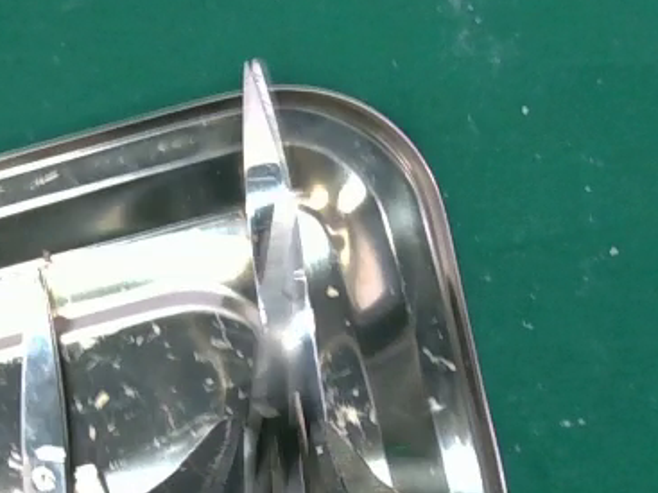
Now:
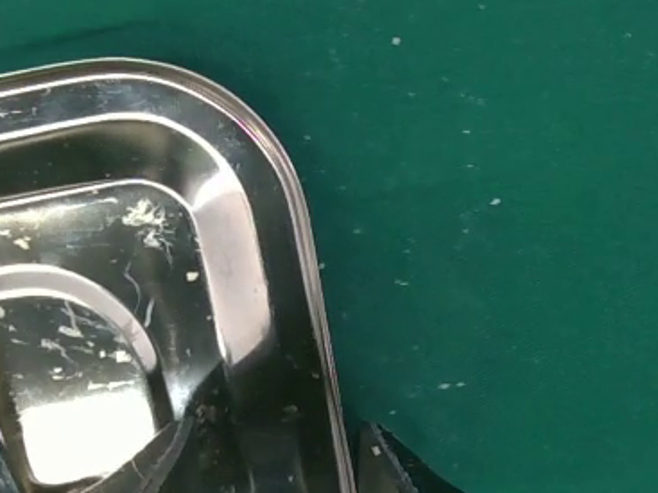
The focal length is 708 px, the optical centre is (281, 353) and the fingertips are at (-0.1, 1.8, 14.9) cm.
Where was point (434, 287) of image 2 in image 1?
[557, 330]
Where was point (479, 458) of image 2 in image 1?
out of view
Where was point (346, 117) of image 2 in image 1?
[480, 176]
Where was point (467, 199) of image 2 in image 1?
[587, 249]
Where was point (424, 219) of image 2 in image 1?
[548, 267]
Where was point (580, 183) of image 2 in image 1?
out of view
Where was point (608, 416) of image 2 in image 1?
out of view
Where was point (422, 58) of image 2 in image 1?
[547, 125]
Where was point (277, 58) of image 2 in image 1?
[420, 125]
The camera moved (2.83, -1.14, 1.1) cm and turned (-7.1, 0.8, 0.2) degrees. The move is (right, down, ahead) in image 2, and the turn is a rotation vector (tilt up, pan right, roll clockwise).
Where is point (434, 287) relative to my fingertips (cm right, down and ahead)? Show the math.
Same point in image 1: (557, 330)
Lens distortion: small
Without the rotation = (557, 330) rotated by (7.1, -0.8, -0.2) degrees = (549, 241)
Shift in x = 549 - 434 = 115 px
Pixels from centre = 549 - 281 = 268 px
Depth = (focal length * move right - pixels from centre * move ahead) / shift = (708 * 2.83 - 268 * 1.1) / 115 = (2003.64 - 294.8) / 115 = 1708.84 / 115 = 14.9 cm
Right of the camera = (x - centre x) * depth / focal length = (434 - 281) * 14.9 / 708 = 3.2 cm
Down from the camera = (y - centre y) * depth / focal length = (287 - 353) * 14.9 / 708 = -1.4 cm
Offset = (right, down, depth) - fingertips = (3.2, -1.4, 14.9) - (-0.1, 1.8, 14.9) = (3.3, -3.2, 0.0) cm
Between the fingers? no
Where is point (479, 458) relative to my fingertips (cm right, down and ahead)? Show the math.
Same point in image 1: out of view, so can't triangulate
Estimated depth ≈ 15.9 cm
Right of the camera = (x - centre x) * depth / focal length = (479 - 281) * 15.9 / 708 = 4.4 cm
Down from the camera = (y - centre y) * depth / focal length = (458 - 353) * 15.9 / 708 = 2.4 cm
Offset = (right, down, depth) - fingertips = (4.4, 2.4, 15.9) - (-0.1, 1.8, 14.9) = (4.5, 0.6, 1.0) cm
Between the fingers? maybe
